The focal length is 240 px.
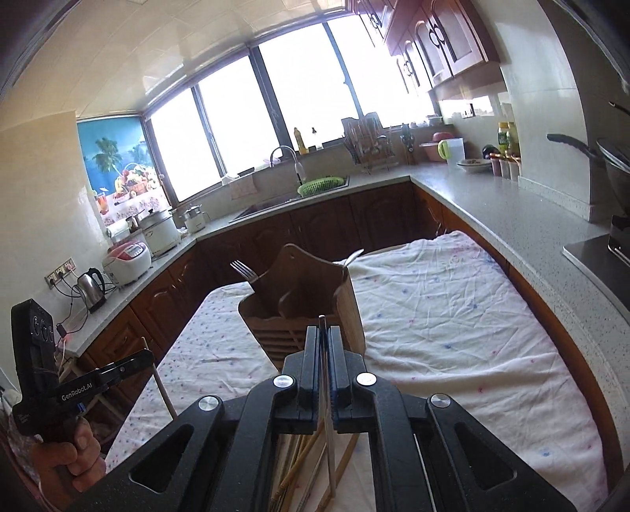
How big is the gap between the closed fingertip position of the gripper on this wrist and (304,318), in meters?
0.17

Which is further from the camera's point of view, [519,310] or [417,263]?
[417,263]

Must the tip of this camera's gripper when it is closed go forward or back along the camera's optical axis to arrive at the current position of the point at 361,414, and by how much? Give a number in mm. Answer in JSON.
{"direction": "back", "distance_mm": 63}

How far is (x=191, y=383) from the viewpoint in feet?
1.26

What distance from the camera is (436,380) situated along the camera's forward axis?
0.26m

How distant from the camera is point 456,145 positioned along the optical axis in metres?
0.99

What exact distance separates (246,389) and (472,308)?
39.6 cm

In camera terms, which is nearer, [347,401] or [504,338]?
[347,401]

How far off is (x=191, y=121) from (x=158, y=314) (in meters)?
1.81

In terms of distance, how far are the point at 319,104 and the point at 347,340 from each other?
1.95 m

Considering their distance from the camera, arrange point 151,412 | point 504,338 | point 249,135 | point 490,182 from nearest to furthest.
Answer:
point 504,338 → point 151,412 → point 490,182 → point 249,135

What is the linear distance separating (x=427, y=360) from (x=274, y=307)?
23.7 cm

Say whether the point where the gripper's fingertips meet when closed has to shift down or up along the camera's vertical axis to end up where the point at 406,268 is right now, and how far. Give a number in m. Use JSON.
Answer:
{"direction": "up", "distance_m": 0.040}

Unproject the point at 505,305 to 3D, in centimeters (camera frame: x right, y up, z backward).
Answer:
(30.8, -5.8, -31.5)

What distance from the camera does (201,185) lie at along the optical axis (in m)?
2.06

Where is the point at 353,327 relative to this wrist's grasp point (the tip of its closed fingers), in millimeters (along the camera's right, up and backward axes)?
(42, -38, -179)

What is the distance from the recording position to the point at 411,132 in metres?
1.41

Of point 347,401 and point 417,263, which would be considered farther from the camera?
point 417,263

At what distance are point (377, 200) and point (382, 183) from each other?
99 mm

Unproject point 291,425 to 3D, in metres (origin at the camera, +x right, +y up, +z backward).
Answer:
(-0.009, -0.050, -0.067)

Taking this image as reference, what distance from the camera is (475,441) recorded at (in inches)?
1.80

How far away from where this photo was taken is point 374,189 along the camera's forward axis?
122.0 cm

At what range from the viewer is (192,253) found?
57.73 inches

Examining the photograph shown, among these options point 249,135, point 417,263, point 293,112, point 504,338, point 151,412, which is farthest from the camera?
point 249,135

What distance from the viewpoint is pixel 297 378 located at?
0.277ft

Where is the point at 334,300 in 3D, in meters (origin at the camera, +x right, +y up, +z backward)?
(0.015, -0.033, -0.265)

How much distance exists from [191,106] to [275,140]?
3.163 ft
